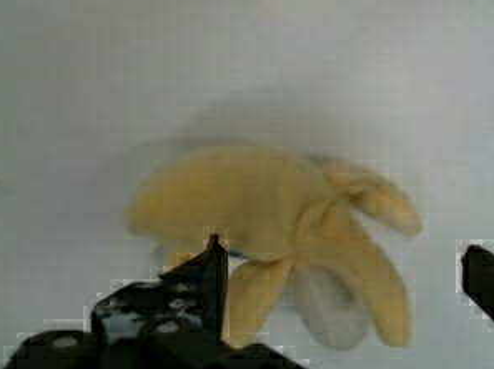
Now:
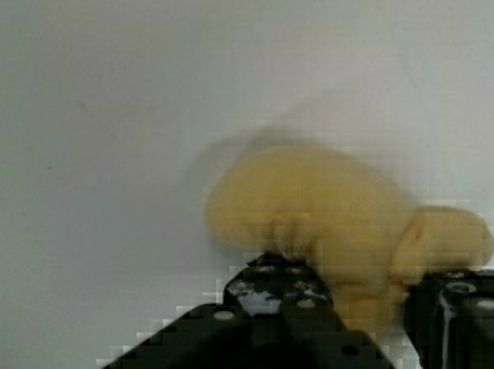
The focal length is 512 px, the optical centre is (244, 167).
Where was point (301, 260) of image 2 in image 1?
on the gripper
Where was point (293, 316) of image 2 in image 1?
on the gripper
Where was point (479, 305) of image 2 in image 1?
on the gripper
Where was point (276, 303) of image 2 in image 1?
on the gripper
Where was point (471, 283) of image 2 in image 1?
on the gripper
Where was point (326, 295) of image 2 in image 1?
on the gripper
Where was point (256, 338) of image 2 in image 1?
on the gripper
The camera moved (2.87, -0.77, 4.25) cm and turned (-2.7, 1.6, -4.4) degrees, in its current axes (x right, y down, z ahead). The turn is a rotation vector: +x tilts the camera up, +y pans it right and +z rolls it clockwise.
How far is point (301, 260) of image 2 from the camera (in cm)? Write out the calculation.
In image 1: it moves with the camera, so can't triangulate
Estimated depth ≈ 14.6 cm
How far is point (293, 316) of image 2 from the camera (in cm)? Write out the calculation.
In image 1: it moves with the camera, so can't triangulate
Estimated depth ≈ 10.6 cm
